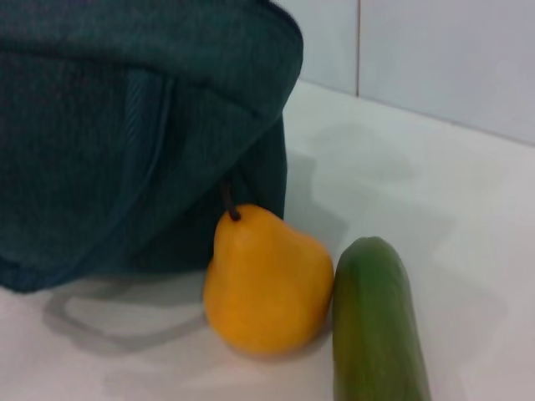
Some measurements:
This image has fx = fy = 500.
object width the pear at (268, 285): 6.5 cm.
point-to-point distance the bag at (125, 125)–the pear at (268, 285): 10.2 cm.
range to the bag at (125, 125): 19.3 cm.
